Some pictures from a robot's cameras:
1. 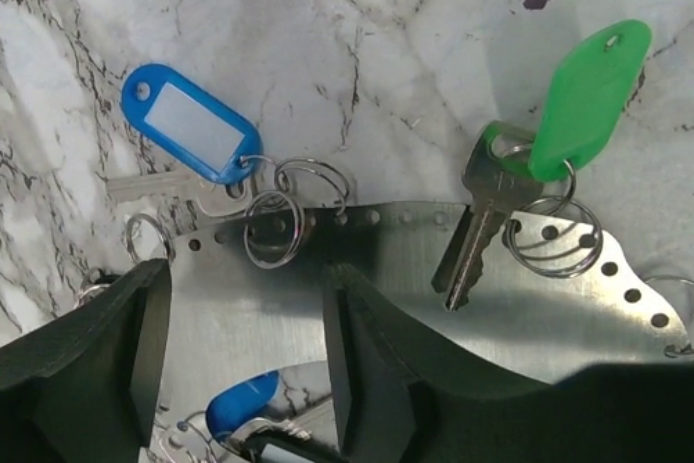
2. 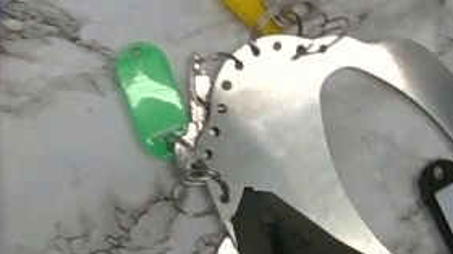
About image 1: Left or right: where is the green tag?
right

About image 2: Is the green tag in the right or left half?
left

